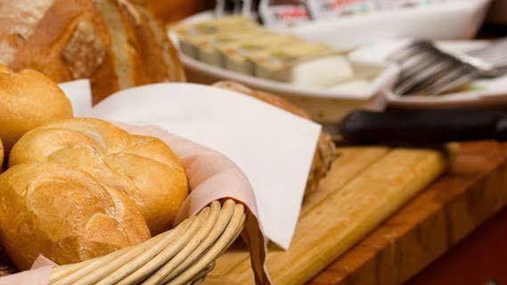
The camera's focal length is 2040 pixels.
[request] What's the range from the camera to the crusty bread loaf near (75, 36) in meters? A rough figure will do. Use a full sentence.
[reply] Seen from the camera, the crusty bread loaf near (75, 36) lies at a depth of 1.4 metres.
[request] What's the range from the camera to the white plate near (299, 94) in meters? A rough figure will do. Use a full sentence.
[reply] Seen from the camera, the white plate near (299, 94) lies at a depth of 1.5 metres.
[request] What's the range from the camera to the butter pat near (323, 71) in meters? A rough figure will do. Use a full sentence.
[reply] Seen from the camera, the butter pat near (323, 71) lies at a depth of 1.5 metres.
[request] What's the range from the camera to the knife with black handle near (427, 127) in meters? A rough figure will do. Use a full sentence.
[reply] Seen from the camera, the knife with black handle near (427, 127) lies at a depth of 1.5 metres.
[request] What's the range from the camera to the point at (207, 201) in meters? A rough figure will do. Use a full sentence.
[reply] Seen from the camera, the point at (207, 201) lies at a depth of 1.1 metres.
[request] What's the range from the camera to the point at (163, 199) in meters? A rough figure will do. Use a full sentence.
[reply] Seen from the camera, the point at (163, 199) lies at a depth of 1.1 metres.
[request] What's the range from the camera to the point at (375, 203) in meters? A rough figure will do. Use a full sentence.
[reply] The picture puts the point at (375, 203) at a depth of 1.4 metres.
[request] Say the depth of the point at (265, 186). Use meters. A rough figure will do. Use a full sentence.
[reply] Along the camera's viewing axis, the point at (265, 186) is 1.3 metres out.
